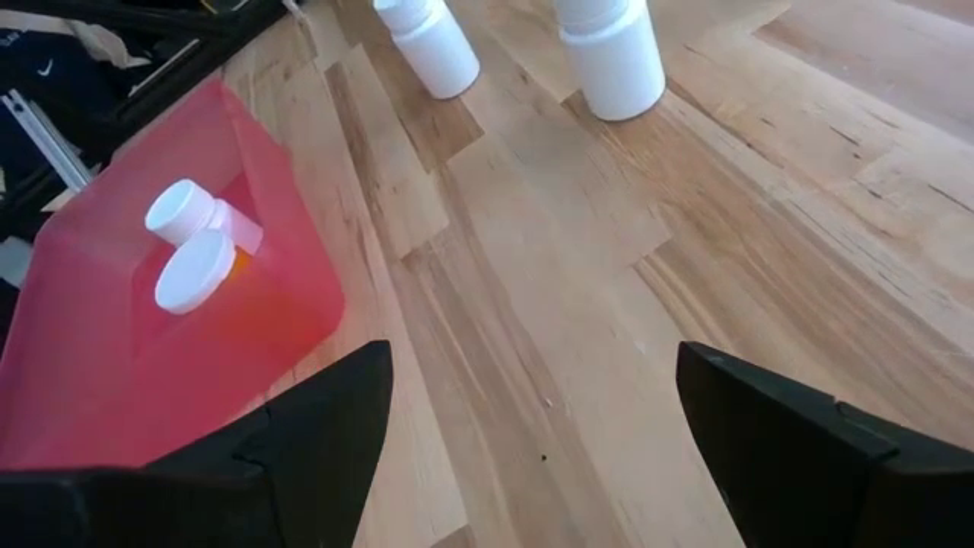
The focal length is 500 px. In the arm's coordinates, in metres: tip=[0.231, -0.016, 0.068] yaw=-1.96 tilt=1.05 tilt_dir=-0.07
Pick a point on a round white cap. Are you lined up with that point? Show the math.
Round white cap: pixel (180, 210)
Where the gripper would land if it went straight down: (639, 450)
Offset right in the image ~ -0.210 m
Offset up in the image ~ 0.135 m
Image right, in the arm's axes = (cos(yaw), sin(yaw)) = (cos(-1.96), sin(-1.96)) = (-0.379, -0.925)
Image up, in the arm's axes = (-sin(yaw), cos(yaw)) = (0.925, -0.379)
Move = offset right * image right + offset up * image up = -0.210 * (-0.379, -0.925) + 0.135 * (0.925, -0.379) = (0.204, 0.143) m
Target = tip + move = (0.231, -0.016) + (0.204, 0.143) = (0.435, 0.127) m
Length of the move = sqrt(0.204**2 + 0.143**2) = 0.249 m
Lined up (within 0.02 m)? 0.249 >= 0.02, so no
